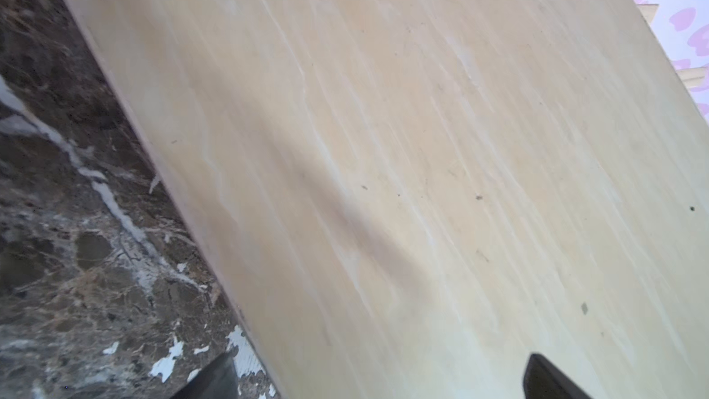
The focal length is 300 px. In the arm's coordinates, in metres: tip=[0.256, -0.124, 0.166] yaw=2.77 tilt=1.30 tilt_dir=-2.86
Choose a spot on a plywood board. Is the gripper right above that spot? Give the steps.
Plywood board: at (453, 184)
Going straight down, the gripper lands at: (70, 327)
Error right in the image ≈ 0.060 m
Error up in the image ≈ 0.065 m
Image right, in the arm's axes = (cos(yaw), sin(yaw)) = (cos(2.77), sin(2.77)) = (-0.932, 0.363)
Image up, in the arm's axes = (-sin(yaw), cos(yaw)) = (-0.363, -0.932)
Move = error right × image right + error up × image up = 0.060 × (-0.932, 0.363) + 0.065 × (-0.363, -0.932) = (-0.080, -0.039) m
Target = tip + move = (0.256, -0.124) + (-0.080, -0.039) = (0.176, -0.163) m
Distance to move = √((-0.080)² + (-0.039)²) = 0.089 m
Lined up (within 0.02 m)? 0.089 ≥ 0.02, so no
